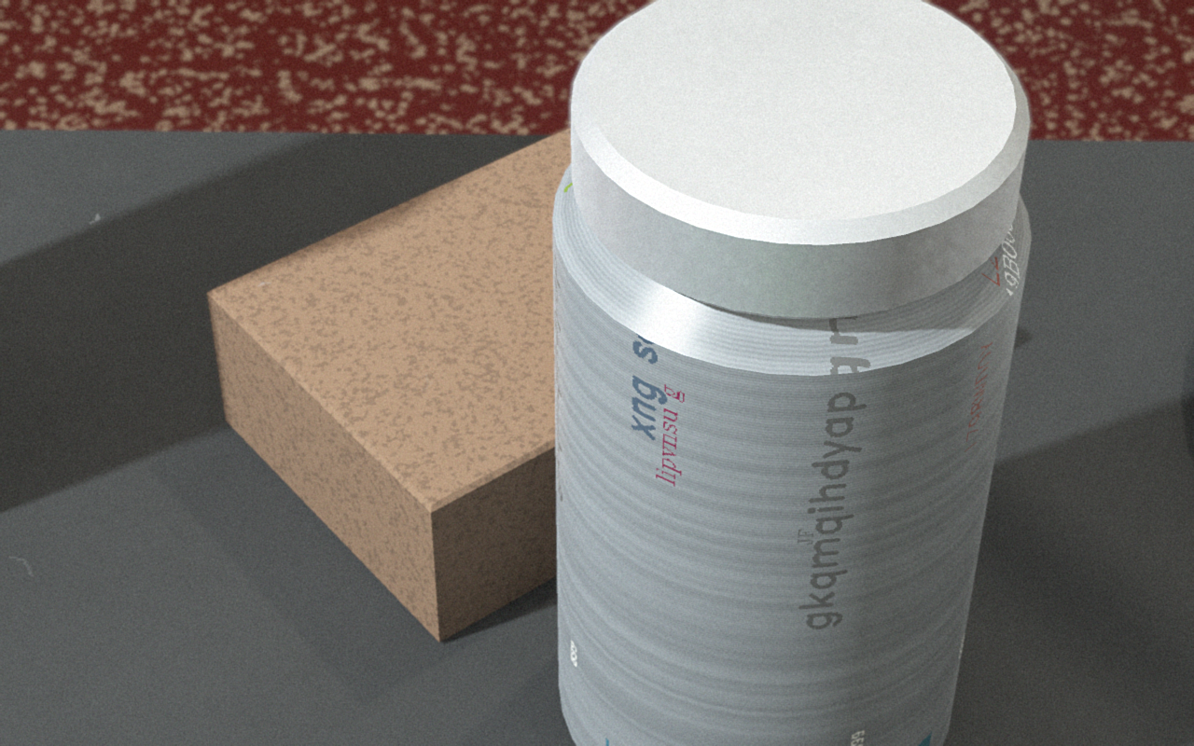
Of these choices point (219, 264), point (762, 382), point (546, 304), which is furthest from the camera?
point (219, 264)

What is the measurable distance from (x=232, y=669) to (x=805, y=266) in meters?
0.145

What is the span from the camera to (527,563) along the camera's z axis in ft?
1.205

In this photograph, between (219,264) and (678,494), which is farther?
(219,264)

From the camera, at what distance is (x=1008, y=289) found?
27.7 centimetres

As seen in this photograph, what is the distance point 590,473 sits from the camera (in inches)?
11.69

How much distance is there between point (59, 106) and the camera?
6.425 ft

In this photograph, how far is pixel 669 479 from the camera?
0.932 feet

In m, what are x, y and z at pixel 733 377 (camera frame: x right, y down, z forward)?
(0.016, 0.001, 0.268)

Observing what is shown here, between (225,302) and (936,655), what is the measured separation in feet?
0.455

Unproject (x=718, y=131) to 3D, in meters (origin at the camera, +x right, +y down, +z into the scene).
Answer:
(0.015, -0.029, 0.269)

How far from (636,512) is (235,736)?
0.093 m

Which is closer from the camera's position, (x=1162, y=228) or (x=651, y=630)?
(x=651, y=630)

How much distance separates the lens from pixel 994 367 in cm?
28.4

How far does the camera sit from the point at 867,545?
0.288 metres

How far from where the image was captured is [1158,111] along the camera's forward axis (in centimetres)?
195.7

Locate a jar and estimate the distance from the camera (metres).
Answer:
(780,368), 0.266 metres
